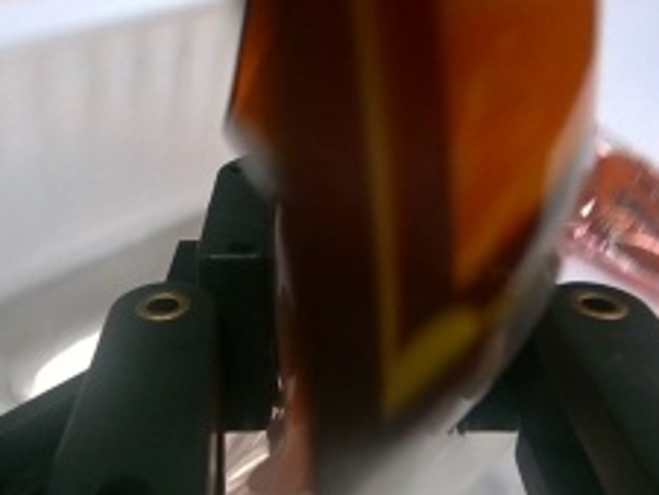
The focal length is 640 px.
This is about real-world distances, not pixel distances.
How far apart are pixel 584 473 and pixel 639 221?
0.839 ft

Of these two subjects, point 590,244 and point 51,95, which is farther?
point 590,244

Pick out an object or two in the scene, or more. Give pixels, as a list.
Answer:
- orange snack bag [417,153]
- clear plastic bin [21,171]

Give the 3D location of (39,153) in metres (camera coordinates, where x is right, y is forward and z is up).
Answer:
(-0.085, 0.181, 0.027)

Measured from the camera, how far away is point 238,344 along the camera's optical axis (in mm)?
83

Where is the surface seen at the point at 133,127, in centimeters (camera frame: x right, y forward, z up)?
(-6.3, 19.9, 3.9)

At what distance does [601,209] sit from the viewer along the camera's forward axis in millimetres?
292

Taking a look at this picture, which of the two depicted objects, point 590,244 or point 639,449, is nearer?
point 639,449

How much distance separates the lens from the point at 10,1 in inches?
11.59

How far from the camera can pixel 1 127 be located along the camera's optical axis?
16.5cm

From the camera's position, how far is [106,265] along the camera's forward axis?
0.23 metres

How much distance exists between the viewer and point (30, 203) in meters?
0.19

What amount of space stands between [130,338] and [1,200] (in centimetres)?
13.5

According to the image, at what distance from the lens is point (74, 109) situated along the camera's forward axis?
0.18 metres

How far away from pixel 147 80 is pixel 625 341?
0.520ft

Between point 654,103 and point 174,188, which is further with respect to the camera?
point 654,103

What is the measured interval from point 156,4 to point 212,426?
30.8 centimetres

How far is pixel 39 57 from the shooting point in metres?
0.16
